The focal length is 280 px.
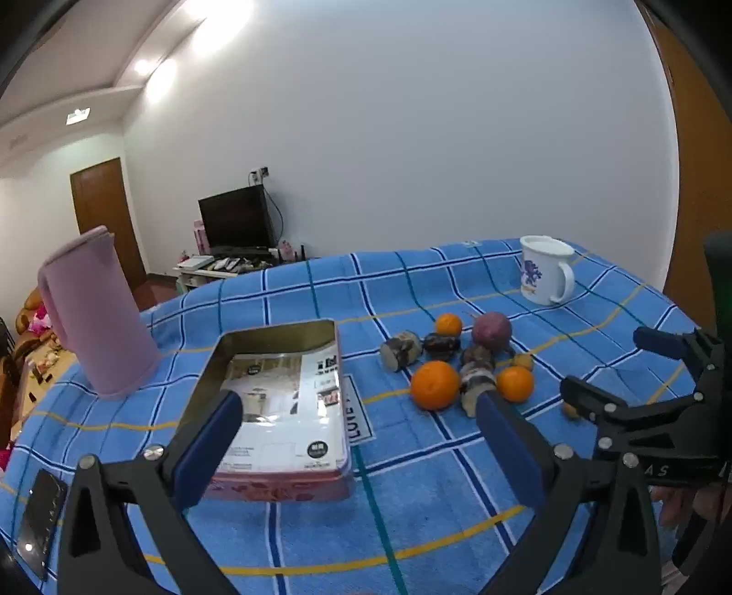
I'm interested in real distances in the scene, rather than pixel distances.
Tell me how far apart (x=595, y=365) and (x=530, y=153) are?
115.7 cm

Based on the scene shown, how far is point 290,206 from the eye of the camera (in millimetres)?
1694

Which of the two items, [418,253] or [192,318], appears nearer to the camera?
[192,318]

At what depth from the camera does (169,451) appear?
2.53 inches

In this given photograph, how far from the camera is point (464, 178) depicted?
1155 millimetres

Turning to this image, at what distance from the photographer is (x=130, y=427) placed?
0.762 feet

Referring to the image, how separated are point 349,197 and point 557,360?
1.437 meters

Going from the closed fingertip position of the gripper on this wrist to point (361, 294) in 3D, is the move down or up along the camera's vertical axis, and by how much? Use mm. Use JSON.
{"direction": "up", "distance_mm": 65}

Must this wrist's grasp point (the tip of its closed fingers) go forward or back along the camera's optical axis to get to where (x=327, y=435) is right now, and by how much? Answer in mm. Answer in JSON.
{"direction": "forward", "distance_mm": 106}

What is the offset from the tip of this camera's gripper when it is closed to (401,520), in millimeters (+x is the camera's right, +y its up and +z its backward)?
(31, -112, -27)

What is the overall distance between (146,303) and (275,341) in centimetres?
337.4

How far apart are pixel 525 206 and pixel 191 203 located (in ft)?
8.808

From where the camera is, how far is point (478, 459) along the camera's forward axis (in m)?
0.190

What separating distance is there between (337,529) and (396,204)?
144.7 centimetres

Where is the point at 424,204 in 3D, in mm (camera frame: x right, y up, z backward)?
(337, 550, -1316)

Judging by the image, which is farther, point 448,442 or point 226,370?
point 226,370

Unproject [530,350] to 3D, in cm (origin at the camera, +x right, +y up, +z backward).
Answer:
(21.5, -4.7, -30.1)

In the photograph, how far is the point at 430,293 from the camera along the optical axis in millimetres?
451

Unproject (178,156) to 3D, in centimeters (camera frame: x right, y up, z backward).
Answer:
(-174.4, 151.8, -198.0)

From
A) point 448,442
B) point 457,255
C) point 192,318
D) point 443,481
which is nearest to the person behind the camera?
point 443,481

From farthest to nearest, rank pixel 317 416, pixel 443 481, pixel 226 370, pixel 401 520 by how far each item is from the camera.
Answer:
pixel 226 370 → pixel 317 416 → pixel 443 481 → pixel 401 520

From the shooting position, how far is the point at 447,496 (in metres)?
0.168

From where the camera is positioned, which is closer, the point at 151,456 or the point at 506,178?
the point at 151,456

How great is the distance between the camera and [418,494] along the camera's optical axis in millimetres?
174

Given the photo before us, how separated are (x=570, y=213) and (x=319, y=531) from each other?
1.437 metres

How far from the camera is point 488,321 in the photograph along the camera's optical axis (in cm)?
29.2

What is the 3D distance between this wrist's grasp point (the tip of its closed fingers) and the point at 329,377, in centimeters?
17.8
